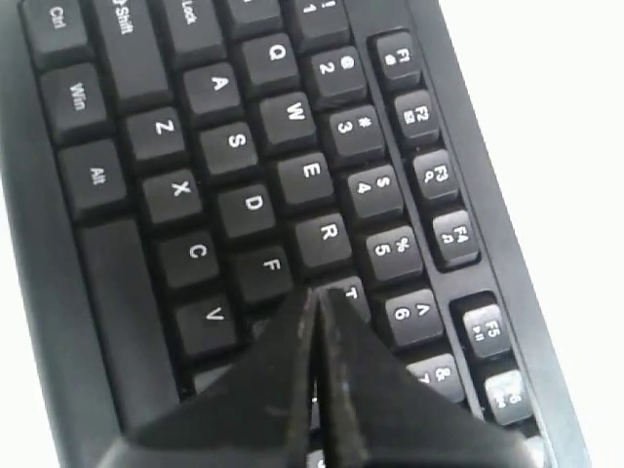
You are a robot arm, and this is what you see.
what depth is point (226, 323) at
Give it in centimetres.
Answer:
13cm.
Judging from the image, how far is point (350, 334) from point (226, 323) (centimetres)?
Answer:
5cm.
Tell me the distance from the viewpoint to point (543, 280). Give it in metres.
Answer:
0.16m.
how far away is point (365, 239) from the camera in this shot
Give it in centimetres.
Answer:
14cm.
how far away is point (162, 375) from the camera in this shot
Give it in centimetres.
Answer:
13cm.
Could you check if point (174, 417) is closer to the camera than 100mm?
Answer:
Yep.
